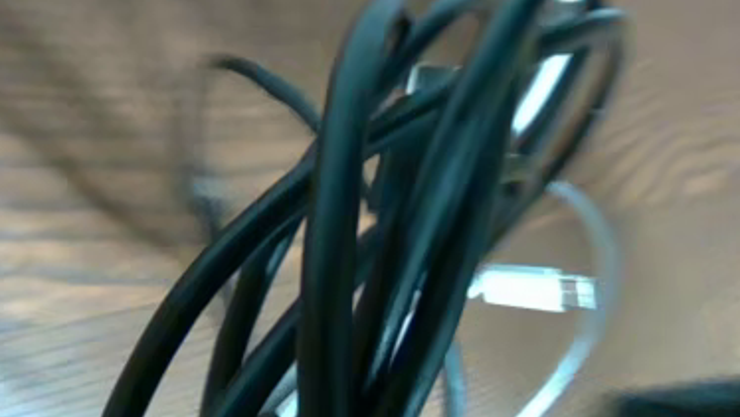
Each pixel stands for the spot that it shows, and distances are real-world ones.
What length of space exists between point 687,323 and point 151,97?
1.716 feet

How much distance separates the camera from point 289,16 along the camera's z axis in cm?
31.9

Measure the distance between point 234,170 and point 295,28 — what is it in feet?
0.27

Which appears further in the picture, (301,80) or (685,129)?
(685,129)

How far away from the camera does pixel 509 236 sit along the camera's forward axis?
1.405ft

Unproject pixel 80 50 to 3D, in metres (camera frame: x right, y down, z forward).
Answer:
(-0.116, -0.063, 0.250)

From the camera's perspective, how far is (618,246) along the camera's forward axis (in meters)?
0.52

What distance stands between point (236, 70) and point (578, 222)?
11.55 inches

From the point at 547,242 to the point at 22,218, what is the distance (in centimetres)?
33.8

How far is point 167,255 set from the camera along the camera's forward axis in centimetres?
27.1

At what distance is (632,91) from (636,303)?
173mm

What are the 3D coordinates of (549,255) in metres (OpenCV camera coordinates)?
(0.124, 0.033, 0.457)

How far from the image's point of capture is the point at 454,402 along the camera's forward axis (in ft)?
1.27

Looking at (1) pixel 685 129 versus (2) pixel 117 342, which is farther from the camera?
(1) pixel 685 129

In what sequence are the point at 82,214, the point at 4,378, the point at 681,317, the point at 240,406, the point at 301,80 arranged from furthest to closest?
the point at 681,317 > the point at 301,80 > the point at 82,214 > the point at 4,378 > the point at 240,406

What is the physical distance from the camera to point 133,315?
0.856 ft

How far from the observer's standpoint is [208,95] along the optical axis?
0.29m

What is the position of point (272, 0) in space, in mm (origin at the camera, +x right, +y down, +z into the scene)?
(-48, -101, 312)

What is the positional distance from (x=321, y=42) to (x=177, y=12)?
80 mm

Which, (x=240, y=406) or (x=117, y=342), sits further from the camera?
(x=117, y=342)

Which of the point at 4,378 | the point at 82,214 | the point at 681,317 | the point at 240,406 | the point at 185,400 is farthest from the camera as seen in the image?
the point at 681,317

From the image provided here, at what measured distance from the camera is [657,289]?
0.56 metres

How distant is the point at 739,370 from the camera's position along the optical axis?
0.67 m
